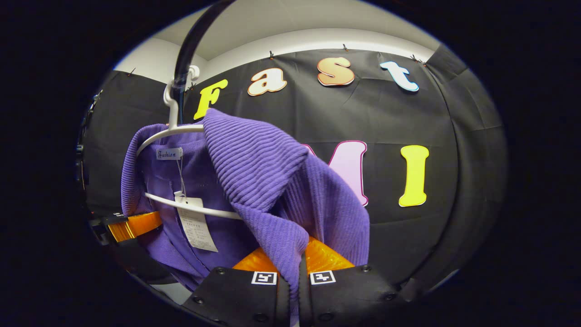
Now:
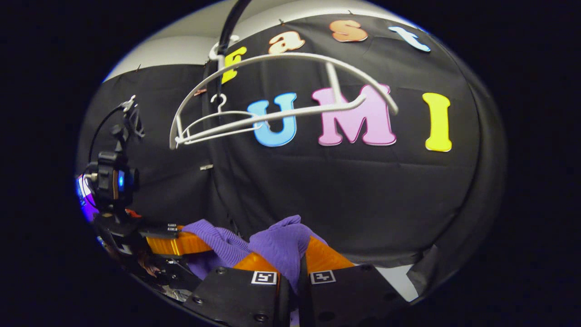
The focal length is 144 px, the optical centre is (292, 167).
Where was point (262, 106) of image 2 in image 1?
hidden
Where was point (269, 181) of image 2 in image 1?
hidden
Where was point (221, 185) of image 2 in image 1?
hidden
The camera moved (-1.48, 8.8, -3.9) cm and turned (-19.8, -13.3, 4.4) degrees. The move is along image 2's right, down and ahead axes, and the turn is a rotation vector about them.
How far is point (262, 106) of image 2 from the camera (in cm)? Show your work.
In image 1: hidden, so can't triangulate
Estimated depth ≈ 70.6 cm
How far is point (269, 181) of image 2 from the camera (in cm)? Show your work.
In image 1: hidden, so can't triangulate
Estimated depth ≈ 80.9 cm
